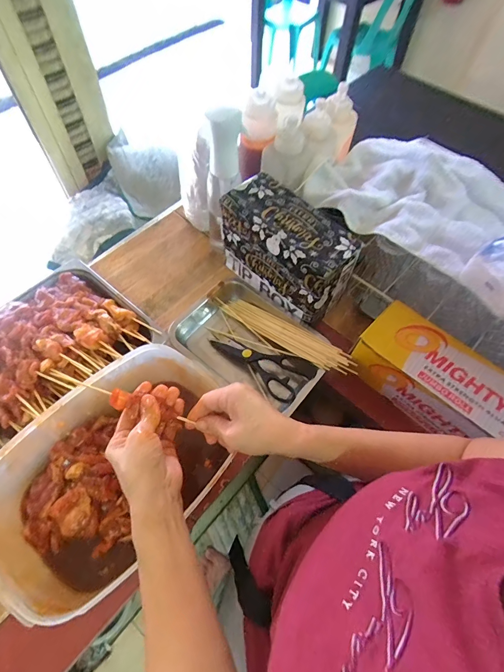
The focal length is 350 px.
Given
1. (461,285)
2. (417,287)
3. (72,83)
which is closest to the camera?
(461,285)

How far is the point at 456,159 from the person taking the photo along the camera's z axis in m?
0.65

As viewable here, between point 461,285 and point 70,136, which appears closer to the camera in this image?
point 461,285

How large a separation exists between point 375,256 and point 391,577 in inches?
18.75

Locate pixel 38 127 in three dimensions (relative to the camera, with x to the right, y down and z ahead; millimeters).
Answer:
(-654, -638, 1068)

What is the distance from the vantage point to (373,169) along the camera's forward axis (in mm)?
706

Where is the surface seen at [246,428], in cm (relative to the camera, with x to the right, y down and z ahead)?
(-0.6, 9.8, 36.6)

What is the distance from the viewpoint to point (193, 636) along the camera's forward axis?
1.010 ft

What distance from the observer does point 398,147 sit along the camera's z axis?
688 millimetres

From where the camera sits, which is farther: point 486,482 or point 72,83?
point 72,83

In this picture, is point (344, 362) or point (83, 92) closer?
point (344, 362)

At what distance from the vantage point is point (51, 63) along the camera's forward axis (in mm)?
1007

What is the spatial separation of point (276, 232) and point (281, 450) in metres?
0.34

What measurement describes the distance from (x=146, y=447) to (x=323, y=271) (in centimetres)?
34.7

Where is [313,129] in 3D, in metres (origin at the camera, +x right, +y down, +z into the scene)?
(0.120, -0.400, 0.675)

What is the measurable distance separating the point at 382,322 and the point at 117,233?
93.7cm

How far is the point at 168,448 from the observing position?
0.40 m

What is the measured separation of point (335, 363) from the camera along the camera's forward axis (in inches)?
23.05

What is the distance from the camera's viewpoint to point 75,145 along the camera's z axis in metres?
1.20

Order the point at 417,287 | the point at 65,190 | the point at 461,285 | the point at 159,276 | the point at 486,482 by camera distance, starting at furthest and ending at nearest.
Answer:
1. the point at 65,190
2. the point at 159,276
3. the point at 417,287
4. the point at 461,285
5. the point at 486,482

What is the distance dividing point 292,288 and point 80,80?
1041mm

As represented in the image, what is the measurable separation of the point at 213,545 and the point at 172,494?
3.208 ft

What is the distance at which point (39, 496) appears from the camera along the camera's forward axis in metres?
0.47
